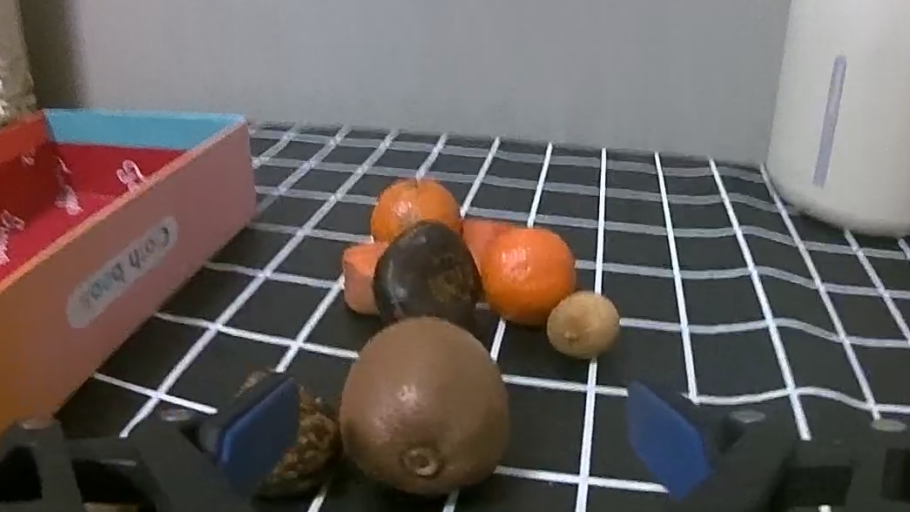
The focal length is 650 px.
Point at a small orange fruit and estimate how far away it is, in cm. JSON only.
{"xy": [527, 266], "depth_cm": 24.8}
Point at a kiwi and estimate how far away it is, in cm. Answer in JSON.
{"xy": [426, 415], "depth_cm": 16.4}
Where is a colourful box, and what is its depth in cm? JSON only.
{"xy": [53, 254], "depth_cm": 19.2}
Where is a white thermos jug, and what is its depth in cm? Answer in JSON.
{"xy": [880, 42], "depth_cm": 29.4}
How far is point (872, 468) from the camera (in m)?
0.07
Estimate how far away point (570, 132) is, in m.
0.49
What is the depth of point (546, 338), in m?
0.26
